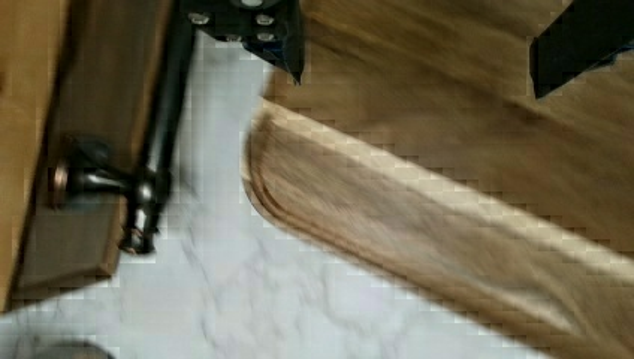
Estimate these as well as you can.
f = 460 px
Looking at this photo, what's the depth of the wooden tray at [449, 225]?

35.3 centimeters from the camera.

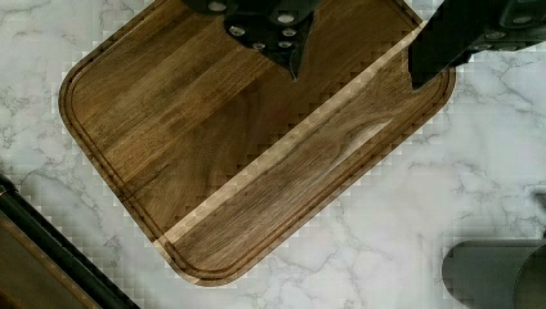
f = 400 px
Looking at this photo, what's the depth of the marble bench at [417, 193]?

44.5 centimeters from the camera.

